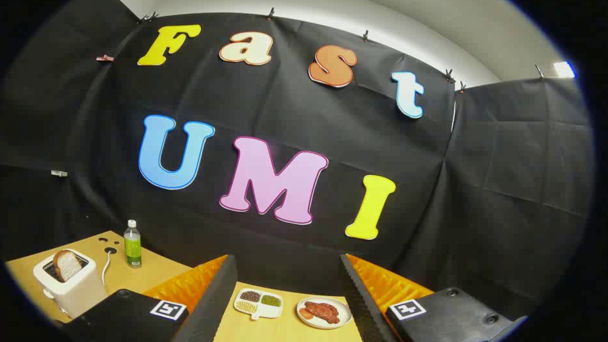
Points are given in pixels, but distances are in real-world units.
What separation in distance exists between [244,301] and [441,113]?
1.26 meters

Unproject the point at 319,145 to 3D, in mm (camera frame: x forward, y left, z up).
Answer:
(784, -60, 109)

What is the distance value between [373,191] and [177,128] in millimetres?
827

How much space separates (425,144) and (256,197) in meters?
0.78

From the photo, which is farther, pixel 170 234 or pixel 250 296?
pixel 170 234

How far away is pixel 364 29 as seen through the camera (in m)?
0.88

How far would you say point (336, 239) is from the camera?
792 millimetres

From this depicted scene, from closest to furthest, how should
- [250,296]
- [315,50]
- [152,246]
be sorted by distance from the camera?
[250,296], [152,246], [315,50]

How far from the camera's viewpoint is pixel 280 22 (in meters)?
0.78

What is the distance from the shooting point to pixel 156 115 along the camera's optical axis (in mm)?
683

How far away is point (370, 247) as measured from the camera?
817 millimetres

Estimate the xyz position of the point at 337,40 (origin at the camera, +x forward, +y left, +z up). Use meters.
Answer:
(0.815, -0.168, 0.711)

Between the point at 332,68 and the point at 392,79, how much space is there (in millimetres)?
296

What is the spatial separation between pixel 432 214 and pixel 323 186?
1.837 ft

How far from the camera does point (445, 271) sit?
0.71m

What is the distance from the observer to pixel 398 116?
0.84 metres

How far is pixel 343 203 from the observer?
0.80 m

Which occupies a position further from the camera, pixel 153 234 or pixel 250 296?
pixel 153 234

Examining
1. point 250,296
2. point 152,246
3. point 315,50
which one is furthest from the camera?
point 315,50

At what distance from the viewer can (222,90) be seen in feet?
2.40

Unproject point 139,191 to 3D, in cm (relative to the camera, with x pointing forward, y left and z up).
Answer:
(66.8, 66.9, -9.5)

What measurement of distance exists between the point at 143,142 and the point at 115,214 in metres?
0.40

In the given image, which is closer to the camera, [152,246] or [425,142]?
[152,246]
